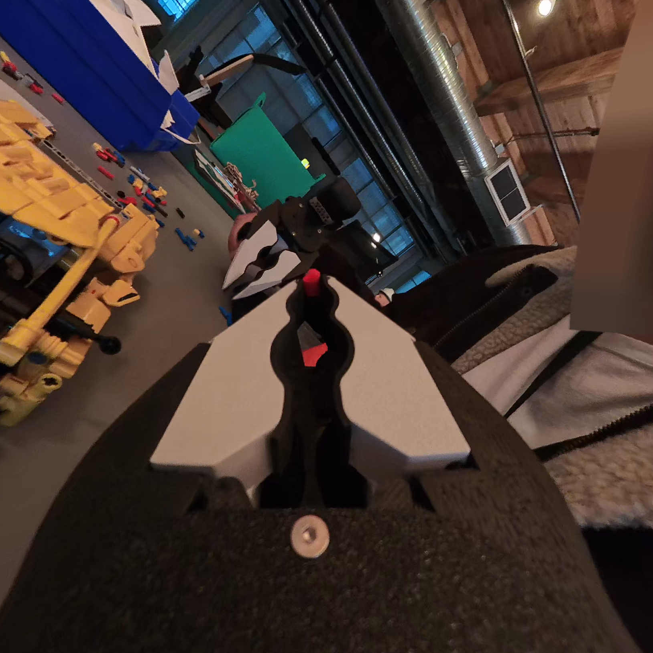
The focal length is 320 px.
Which is nearer in depth, the red pin near x=310, y=284 or point x=510, y=115?
[1] point x=510, y=115
[2] the red pin near x=310, y=284
-> [2]
Can you tell how far point x=417, y=425 is from the camera?
[1] 7.3 cm
[2] 11.6 cm
-> [1]
Roughly how far is the red pin near x=310, y=284 from point x=105, y=215 in the actual scene?
[1] 10.9 cm
[2] 17.2 cm
-> [1]
is point x=182, y=246 closer than 22 cm to the camera
[1] No
[2] Yes
-> [1]
Range to point x=0, y=303?
[1] 4.7 cm
[2] 3.1 cm
[3] 10.8 cm
[4] 7.1 cm
-> [3]
Find out if point x=119, y=119 is farther than 30 cm from the camera
[1] Yes
[2] No
-> [1]
How far from the camera would you say point x=493, y=318 is?
[1] 54.8 cm
[2] 32.9 cm
-> [2]
what depth is point x=105, y=215 at
[1] 15.2 cm
[2] 9.8 cm
-> [1]
